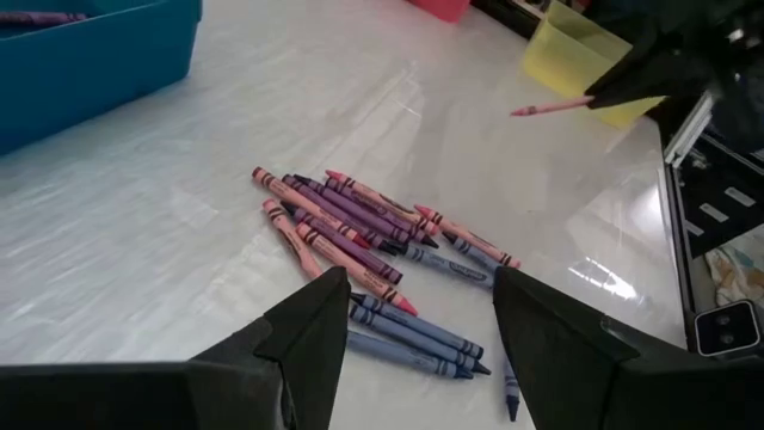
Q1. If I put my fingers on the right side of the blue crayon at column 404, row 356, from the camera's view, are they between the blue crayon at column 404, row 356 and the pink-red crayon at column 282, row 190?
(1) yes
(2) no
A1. 2

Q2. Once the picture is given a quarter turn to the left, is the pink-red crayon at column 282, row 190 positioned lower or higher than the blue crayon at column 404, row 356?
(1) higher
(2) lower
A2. 2

